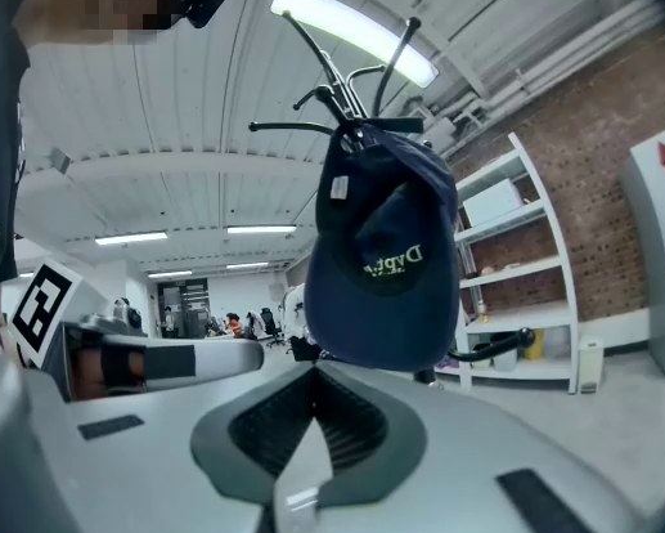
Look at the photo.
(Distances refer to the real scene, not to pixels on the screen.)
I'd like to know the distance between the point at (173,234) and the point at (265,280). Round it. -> ~9 ft
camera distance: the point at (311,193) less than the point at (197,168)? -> no
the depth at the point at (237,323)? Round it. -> ~15 ft
